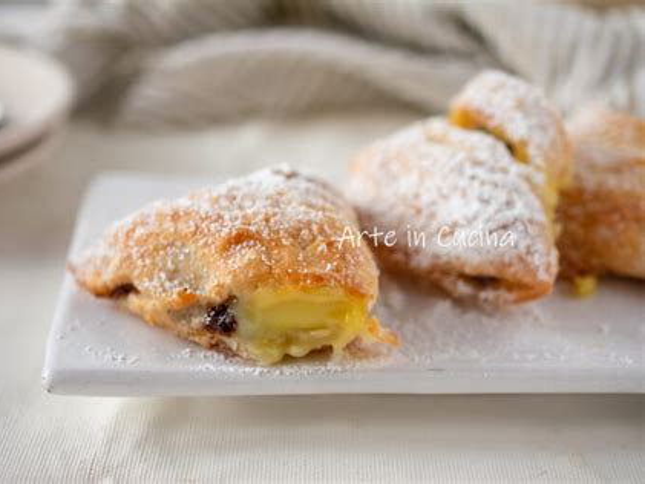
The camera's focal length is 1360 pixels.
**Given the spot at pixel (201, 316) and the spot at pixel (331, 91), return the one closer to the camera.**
It's the spot at pixel (201, 316).

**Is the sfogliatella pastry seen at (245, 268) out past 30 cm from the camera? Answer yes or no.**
yes

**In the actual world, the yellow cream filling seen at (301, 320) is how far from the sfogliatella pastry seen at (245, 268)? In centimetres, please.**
I'd say 2.5 cm.

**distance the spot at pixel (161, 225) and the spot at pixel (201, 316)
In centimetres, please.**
Looks like 3.7 cm.

